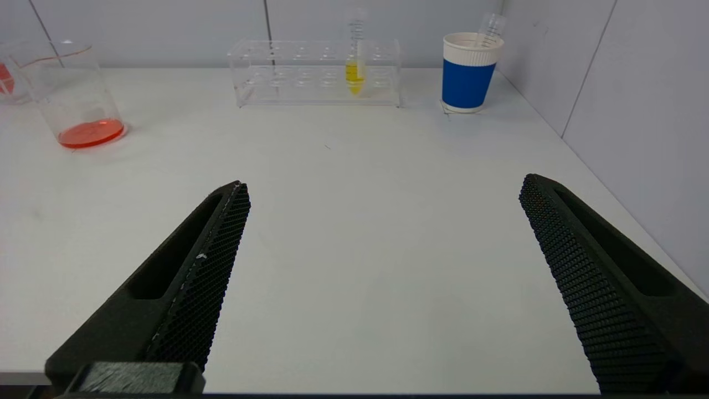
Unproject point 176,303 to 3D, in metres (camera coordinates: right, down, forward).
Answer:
(-0.039, 0.021, 0.077)

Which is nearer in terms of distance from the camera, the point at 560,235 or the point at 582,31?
the point at 560,235

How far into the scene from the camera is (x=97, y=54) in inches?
25.93

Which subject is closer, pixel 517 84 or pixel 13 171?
pixel 13 171

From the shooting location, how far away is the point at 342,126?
1.556 feet

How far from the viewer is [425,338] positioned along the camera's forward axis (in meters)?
0.236

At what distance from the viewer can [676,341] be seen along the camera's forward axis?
0.215 feet

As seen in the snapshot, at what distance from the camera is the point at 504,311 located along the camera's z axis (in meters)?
0.253

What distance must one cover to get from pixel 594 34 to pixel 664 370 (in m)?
0.432

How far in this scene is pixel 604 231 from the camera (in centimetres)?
9.4

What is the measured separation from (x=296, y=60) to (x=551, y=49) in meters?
0.421

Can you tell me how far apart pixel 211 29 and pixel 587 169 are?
24.63 inches

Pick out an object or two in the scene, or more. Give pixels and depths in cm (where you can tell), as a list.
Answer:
- empty test tube (489, 27)
- yellow tube (355, 71): 49.8 cm

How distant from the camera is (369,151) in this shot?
1.389 ft

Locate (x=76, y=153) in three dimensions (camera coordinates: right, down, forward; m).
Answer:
(-0.329, -0.059, 0.420)

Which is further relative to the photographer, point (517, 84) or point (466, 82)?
point (517, 84)

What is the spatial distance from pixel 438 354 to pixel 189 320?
185mm

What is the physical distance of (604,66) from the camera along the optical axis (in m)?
0.369
